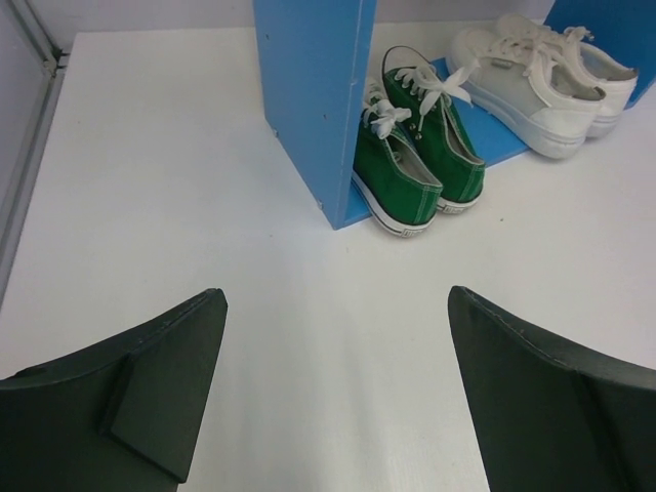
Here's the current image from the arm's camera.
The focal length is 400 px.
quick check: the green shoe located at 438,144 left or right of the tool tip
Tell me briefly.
My answer: right.

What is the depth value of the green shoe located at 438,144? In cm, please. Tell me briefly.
44.3 centimetres or so.

